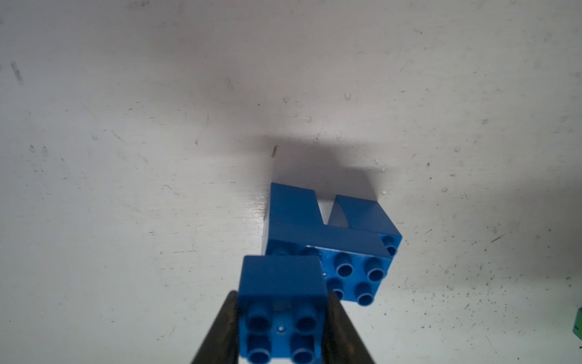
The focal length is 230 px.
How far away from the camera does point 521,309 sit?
0.755ft

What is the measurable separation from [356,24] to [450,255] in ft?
0.59

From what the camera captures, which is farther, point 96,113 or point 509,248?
point 509,248

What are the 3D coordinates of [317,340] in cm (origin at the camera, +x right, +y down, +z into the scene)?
(0.9, 5.3, 8.9)

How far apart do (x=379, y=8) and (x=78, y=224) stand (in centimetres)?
24.1

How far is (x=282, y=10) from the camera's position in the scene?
122 mm

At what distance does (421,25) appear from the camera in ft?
0.42

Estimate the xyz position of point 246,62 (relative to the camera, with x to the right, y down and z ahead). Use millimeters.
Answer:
(-26, -65, 131)

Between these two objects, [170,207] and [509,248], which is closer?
[170,207]

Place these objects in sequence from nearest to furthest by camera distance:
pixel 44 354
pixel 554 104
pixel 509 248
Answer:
pixel 554 104 < pixel 509 248 < pixel 44 354

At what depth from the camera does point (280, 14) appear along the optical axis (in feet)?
0.40

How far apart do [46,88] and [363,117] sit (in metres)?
0.19

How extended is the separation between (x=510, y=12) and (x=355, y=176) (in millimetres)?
118

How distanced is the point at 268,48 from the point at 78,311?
0.26 meters

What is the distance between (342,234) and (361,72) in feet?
0.29

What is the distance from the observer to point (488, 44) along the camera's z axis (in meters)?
0.14

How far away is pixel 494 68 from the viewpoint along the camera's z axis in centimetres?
14.0

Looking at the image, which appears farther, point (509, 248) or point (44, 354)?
point (44, 354)

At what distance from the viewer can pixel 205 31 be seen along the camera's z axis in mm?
124

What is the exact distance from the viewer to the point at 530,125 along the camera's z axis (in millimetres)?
156

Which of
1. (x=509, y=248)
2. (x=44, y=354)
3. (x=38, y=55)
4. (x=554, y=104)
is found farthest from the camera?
(x=44, y=354)

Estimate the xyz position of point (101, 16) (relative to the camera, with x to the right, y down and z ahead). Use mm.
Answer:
(-103, -84, 118)

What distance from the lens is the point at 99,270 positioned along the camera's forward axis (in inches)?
7.37
